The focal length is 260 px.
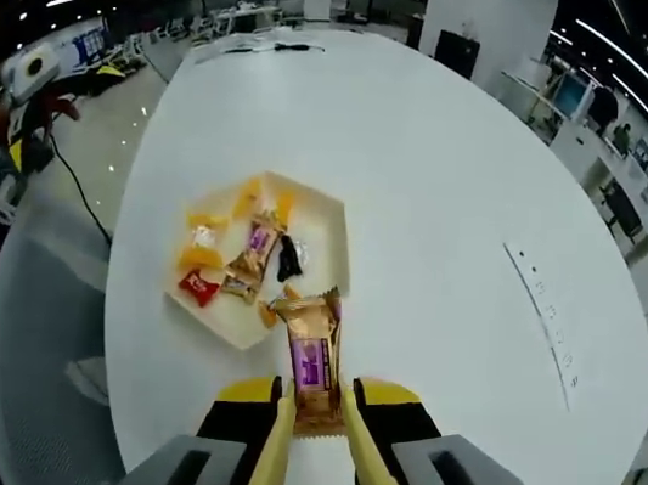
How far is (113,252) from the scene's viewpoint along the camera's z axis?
0.286m

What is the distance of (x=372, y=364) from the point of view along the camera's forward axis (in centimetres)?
23.2

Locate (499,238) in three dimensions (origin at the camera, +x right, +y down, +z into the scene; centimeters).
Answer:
(27.4, -1.2, 33.7)

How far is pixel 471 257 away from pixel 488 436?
0.775ft

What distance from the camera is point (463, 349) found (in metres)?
0.241

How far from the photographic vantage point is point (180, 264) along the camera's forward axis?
25.6 centimetres

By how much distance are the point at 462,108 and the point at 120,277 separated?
88.8 centimetres

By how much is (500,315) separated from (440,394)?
135mm

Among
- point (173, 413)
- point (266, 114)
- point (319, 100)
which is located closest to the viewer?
point (173, 413)

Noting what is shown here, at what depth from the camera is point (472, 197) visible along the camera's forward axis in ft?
1.252

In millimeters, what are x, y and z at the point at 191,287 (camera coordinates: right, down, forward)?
(-142, 46, 247)

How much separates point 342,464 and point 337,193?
33.1cm

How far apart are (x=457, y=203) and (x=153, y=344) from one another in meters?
0.462

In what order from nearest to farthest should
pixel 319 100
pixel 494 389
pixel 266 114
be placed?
pixel 494 389
pixel 266 114
pixel 319 100

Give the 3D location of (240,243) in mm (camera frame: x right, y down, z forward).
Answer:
(-99, 0, 292)

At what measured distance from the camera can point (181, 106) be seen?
53.1cm

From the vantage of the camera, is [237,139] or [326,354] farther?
[237,139]

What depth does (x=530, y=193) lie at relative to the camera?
0.420 metres

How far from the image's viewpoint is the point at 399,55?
0.914 metres

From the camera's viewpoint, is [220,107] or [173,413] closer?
[173,413]

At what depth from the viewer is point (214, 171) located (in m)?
0.377

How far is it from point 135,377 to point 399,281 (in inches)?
12.84
